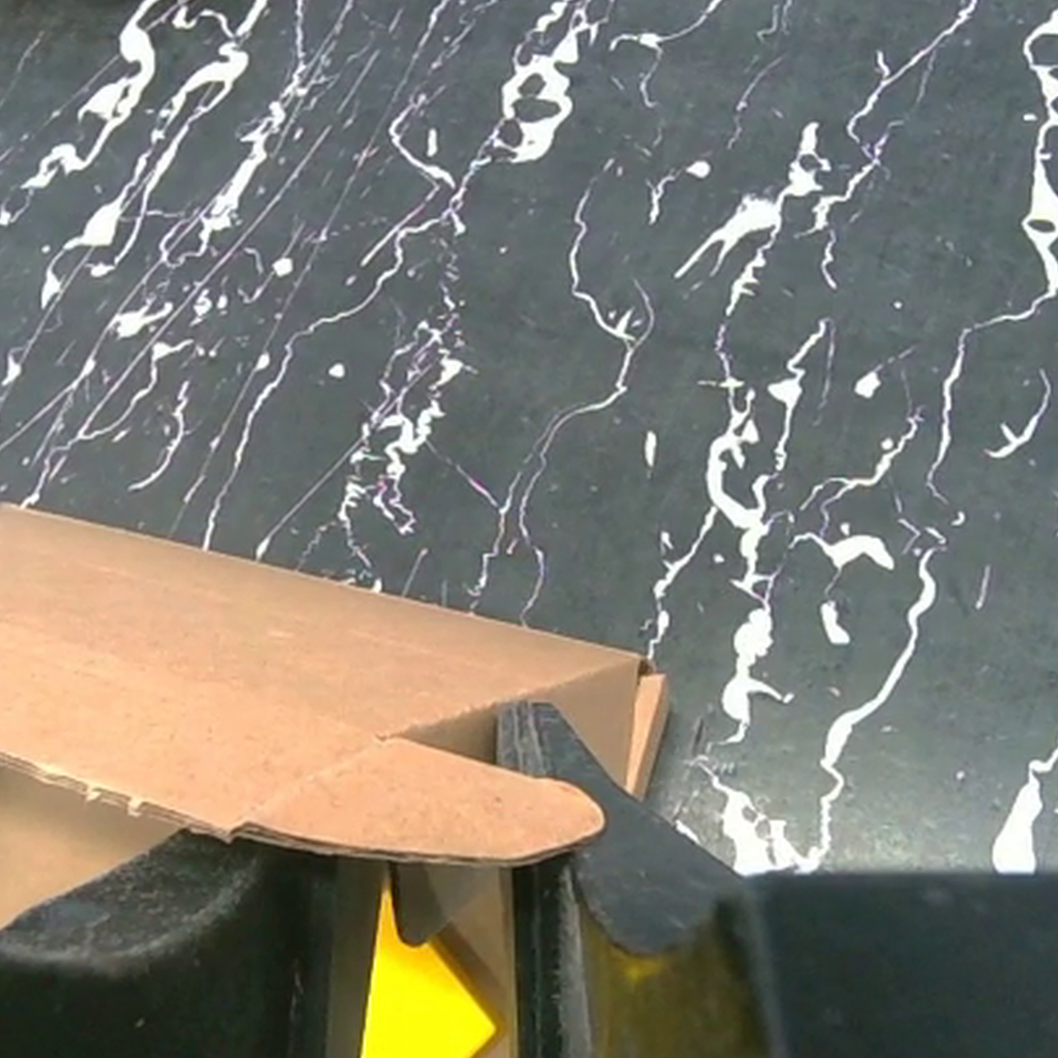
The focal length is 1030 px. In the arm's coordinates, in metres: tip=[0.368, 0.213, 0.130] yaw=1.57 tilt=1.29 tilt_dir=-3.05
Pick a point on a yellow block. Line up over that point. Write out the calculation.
Yellow block: at (429, 1027)
Where the gripper would land: (437, 723)
Offset right in the image ≈ -0.037 m
Offset up in the image ≈ -0.040 m
Image right, in the arm's axes = (cos(yaw), sin(yaw)) = (cos(1.57), sin(1.57)) = (0.001, 1.000)
Image up, in the arm's axes = (-sin(yaw), cos(yaw)) = (-1.000, 0.001)
Move = offset right × image right + offset up × image up = -0.037 × (0.001, 1.000) + (-0.040) × (-1.000, 0.001) = (0.040, -0.037) m
New position = tip + move = (0.368, 0.213) + (0.040, -0.037) = (0.408, 0.176) m
Length of the move = √(0.040² + (-0.037)²) = 0.054 m
Lined up already (within 0.02 m)? 0.054 ≥ 0.02, so no
